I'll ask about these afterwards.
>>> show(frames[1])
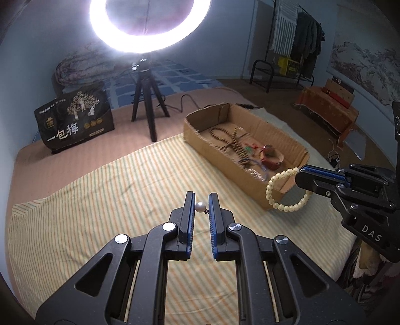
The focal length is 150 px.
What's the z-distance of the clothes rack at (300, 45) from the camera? 1.378 m.
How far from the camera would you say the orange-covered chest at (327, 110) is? 1.103 m.
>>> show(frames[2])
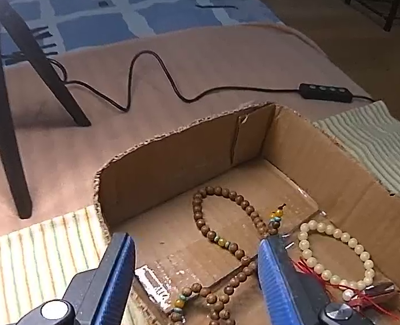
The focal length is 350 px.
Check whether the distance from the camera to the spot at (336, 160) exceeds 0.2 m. Yes.
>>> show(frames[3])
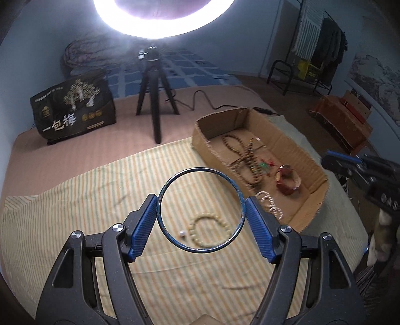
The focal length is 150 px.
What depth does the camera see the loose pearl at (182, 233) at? 0.204 m.
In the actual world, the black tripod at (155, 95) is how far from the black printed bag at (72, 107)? 0.216 m.
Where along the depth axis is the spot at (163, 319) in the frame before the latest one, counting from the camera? 0.186 m.
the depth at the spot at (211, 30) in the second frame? 0.508 m.
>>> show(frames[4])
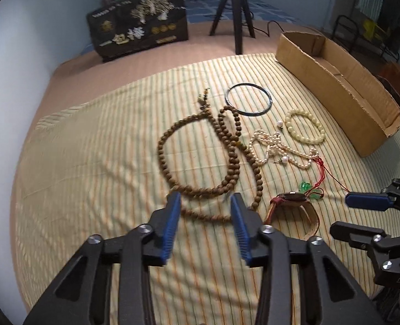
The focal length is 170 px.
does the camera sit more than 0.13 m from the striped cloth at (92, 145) Yes.
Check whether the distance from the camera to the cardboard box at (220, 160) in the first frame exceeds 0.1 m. Yes.
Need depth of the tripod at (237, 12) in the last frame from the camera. 0.236 m.
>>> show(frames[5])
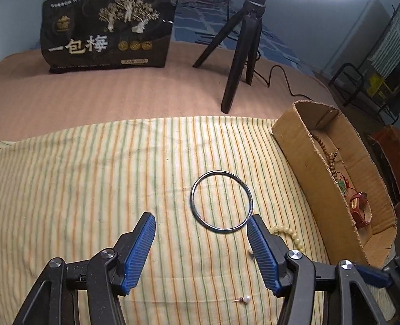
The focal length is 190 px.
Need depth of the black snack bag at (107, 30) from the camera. 0.219 m.
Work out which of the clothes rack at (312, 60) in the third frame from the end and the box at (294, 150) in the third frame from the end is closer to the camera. The box.
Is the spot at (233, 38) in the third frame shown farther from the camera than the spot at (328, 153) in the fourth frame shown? Yes.
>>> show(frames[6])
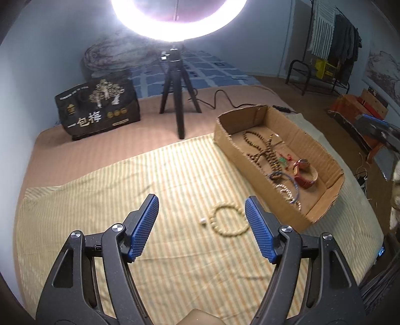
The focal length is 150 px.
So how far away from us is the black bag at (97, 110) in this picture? 0.324 m.
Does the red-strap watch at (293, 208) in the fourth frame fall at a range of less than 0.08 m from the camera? No.
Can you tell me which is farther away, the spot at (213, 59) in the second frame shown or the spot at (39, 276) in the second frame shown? The spot at (213, 59) in the second frame shown.
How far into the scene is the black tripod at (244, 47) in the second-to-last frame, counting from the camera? 0.227 m.
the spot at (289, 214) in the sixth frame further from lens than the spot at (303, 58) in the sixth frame No.
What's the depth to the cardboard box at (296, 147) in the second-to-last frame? 0.220 m.
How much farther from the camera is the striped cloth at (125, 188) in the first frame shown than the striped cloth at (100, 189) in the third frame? 0.038 m.
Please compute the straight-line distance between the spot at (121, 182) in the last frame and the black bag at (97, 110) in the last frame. 0.217 m.
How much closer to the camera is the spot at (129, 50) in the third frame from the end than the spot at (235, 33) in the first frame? 1.135 m.
